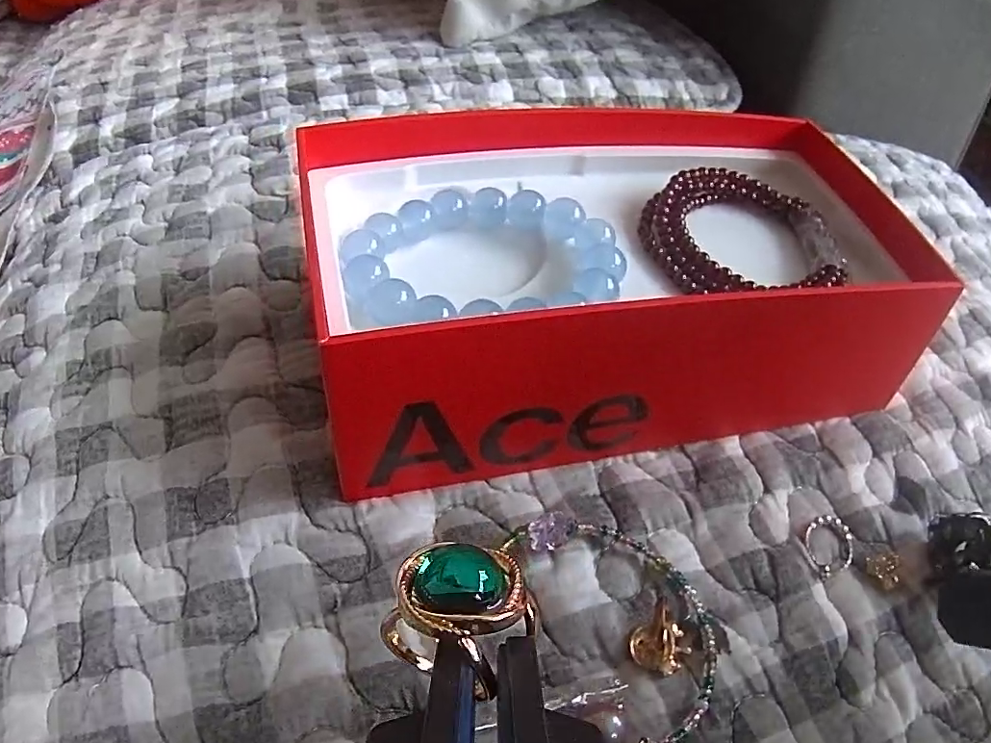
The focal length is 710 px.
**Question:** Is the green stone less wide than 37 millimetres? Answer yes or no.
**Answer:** yes

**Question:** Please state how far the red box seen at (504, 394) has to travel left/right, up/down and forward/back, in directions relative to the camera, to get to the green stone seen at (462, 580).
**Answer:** left by 8 millimetres, down by 36 millimetres, back by 43 millimetres

